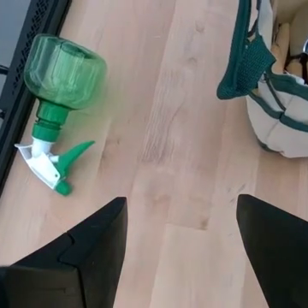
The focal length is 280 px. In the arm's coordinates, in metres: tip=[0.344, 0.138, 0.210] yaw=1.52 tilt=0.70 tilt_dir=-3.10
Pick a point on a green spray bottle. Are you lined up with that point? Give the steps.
Green spray bottle: pixel (60, 95)
Spot straight below the gripper: (180, 237)
Gap right in the image ≈ -0.127 m
Gap up in the image ≈ 0.150 m
Image right, in the arm's axes = (cos(yaw), sin(yaw)) = (cos(1.52), sin(1.52)) = (0.051, 0.999)
Image up, in the arm's axes = (-sin(yaw), cos(yaw)) = (-0.999, 0.051)
Move = gap right * image right + gap up * image up = -0.127 * (0.051, 0.999) + 0.150 * (-0.999, 0.051) = (-0.156, -0.119) m
New position = tip + move = (0.344, 0.138) + (-0.156, -0.119) = (0.188, 0.019) m
Distance to move = sqrt((-0.156)^2 + (-0.119)^2) = 0.196 m
Lined up (within 0.02 m)? 0.196 >= 0.02, so no
